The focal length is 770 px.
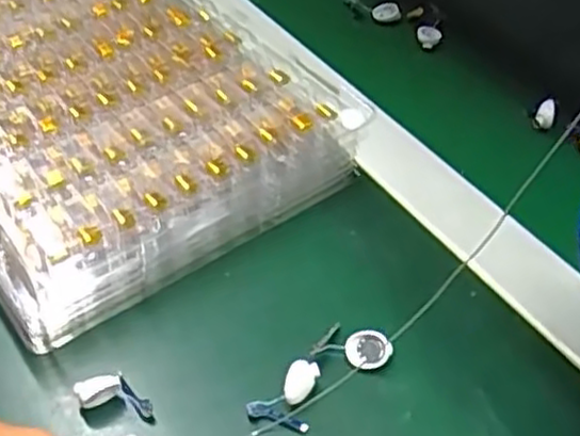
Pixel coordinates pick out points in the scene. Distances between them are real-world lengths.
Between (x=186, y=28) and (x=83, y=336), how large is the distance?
20.3 centimetres

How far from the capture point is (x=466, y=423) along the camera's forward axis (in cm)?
34.3

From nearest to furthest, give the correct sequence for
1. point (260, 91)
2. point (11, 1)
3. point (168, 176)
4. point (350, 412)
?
point (350, 412), point (168, 176), point (260, 91), point (11, 1)

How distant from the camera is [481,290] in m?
0.382

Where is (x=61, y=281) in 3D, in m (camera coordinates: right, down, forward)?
(-0.102, 0.029, 0.338)

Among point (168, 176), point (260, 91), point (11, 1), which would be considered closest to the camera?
point (168, 176)

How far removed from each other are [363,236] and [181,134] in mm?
106

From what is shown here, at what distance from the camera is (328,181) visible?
16.21 inches

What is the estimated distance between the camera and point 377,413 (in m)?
0.334

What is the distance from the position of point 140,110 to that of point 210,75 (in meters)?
0.051

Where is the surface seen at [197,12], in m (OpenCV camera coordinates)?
(-0.057, -0.127, 0.463)

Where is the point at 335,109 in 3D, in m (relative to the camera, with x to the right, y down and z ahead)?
(0.024, -0.058, 0.411)

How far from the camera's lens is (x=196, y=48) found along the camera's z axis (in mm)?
448

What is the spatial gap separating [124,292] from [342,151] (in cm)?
13.5

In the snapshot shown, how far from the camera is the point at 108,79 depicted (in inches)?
16.61

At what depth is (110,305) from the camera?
35.2 cm

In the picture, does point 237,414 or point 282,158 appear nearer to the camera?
point 237,414

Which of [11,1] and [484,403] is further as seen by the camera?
[11,1]

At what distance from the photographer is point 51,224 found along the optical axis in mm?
349

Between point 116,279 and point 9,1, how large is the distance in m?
0.223

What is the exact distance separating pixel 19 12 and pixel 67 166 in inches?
5.77

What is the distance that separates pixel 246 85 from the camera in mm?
418
